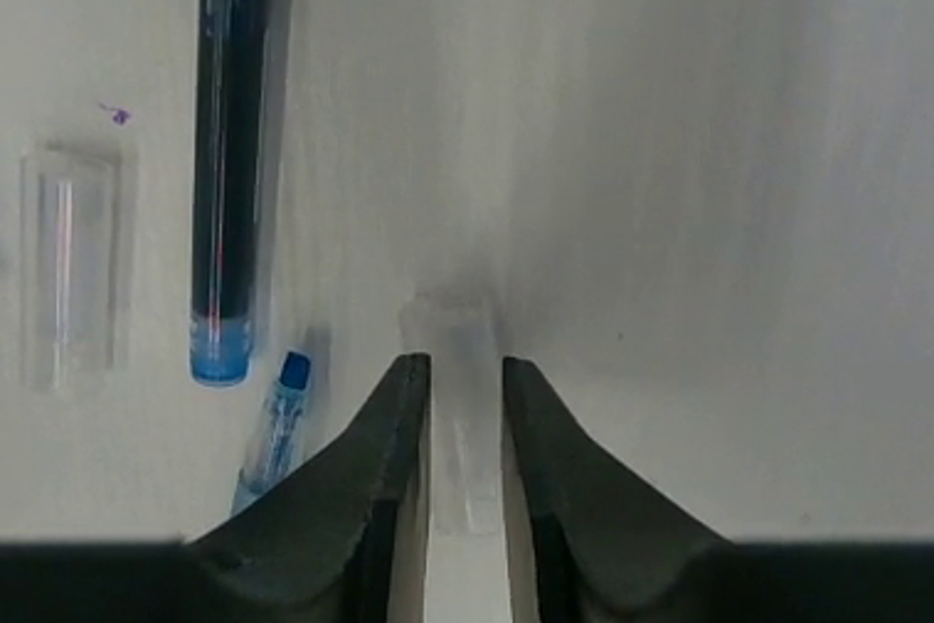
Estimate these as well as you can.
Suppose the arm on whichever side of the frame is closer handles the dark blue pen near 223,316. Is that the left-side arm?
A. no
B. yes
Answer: B.
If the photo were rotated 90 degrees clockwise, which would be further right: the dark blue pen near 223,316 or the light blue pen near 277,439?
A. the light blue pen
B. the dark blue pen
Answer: B.
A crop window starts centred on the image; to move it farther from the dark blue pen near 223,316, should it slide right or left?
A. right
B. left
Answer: A.
